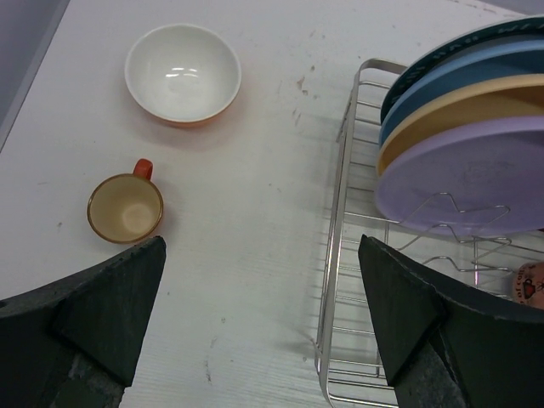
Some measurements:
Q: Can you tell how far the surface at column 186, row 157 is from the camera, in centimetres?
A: approx. 37.0 cm
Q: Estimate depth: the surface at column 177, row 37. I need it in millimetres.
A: approx. 355 mm
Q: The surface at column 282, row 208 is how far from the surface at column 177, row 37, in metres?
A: approx. 0.218 m
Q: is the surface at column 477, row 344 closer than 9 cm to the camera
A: yes
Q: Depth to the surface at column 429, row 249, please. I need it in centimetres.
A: approx. 38.9 cm
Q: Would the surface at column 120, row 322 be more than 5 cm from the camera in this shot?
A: yes
